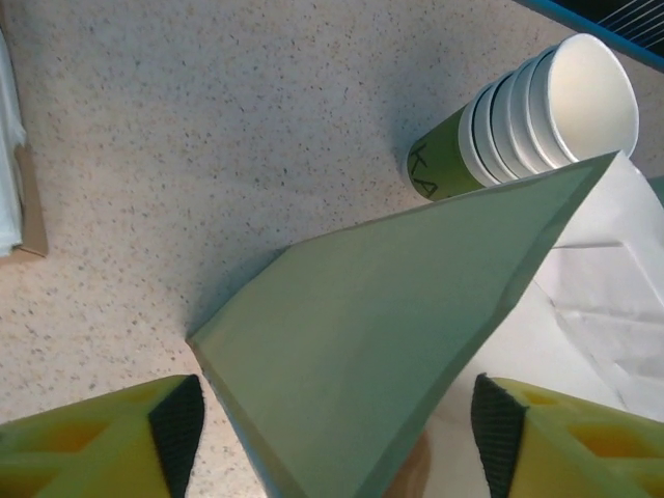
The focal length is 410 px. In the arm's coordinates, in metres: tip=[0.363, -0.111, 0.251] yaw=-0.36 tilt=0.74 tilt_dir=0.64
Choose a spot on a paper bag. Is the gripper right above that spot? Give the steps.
Paper bag: at (330, 358)
Where the gripper would land: (337, 396)
Offset right in the image ≈ 0.007 m
Offset up in the image ≈ 0.006 m
Image right, in the arm's axes = (cos(yaw), sin(yaw)) = (cos(-0.36), sin(-0.36)) = (0.936, -0.352)
Image up, in the arm's axes = (-sin(yaw), cos(yaw)) = (0.352, 0.936)
Move = offset right * image right + offset up * image up = 0.007 * (0.936, -0.352) + 0.006 * (0.352, 0.936) = (0.009, 0.003) m
New position = tip + move = (0.363, -0.111) + (0.009, 0.003) = (0.372, -0.108) m
Length of the move = sqrt(0.009^2 + 0.003^2) = 0.009 m
Lined up (within 0.02 m)? 0.009 < 0.02, so yes
